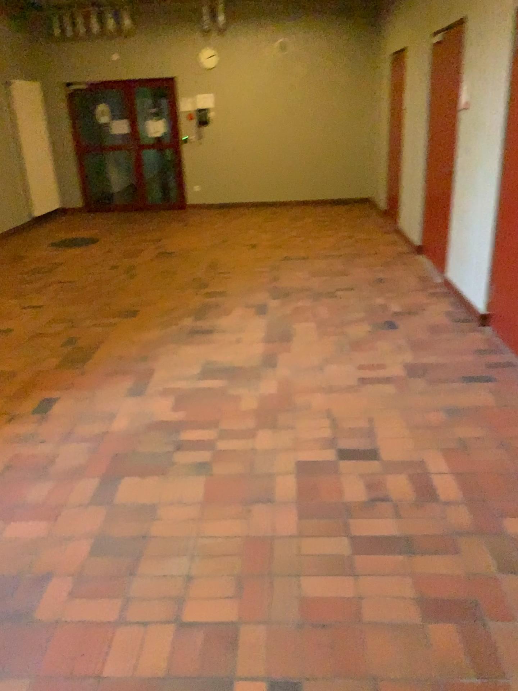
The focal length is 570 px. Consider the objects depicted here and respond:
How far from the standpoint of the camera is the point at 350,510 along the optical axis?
2375mm

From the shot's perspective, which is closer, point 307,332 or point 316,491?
point 316,491

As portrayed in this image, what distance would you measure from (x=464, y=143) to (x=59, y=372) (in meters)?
3.43

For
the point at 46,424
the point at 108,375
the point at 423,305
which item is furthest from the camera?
the point at 423,305

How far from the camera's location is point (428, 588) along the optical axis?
197 cm

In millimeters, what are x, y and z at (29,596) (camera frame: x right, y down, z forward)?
(-803, 910, 2020)

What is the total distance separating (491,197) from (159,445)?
2.81 m

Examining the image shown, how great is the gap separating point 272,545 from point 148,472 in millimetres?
763

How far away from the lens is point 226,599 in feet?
6.47

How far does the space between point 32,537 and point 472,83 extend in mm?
4153

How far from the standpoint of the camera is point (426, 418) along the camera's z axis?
9.98 feet

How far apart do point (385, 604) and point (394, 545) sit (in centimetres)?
29

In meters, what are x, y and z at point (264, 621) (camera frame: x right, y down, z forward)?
(0.02, 0.92, 1.88)

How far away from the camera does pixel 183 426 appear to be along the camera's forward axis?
3074 mm

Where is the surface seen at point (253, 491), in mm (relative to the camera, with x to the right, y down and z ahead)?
(-19, 676, 2533)

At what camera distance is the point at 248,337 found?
425 cm

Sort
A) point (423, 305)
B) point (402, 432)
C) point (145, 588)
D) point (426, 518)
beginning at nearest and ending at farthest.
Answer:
point (145, 588) → point (426, 518) → point (402, 432) → point (423, 305)

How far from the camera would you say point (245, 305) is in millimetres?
4973

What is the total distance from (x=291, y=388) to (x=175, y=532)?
4.37 ft

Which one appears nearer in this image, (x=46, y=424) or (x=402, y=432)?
(x=402, y=432)

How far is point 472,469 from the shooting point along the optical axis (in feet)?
8.52

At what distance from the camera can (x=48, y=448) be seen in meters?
2.92

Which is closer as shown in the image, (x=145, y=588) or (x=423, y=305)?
(x=145, y=588)
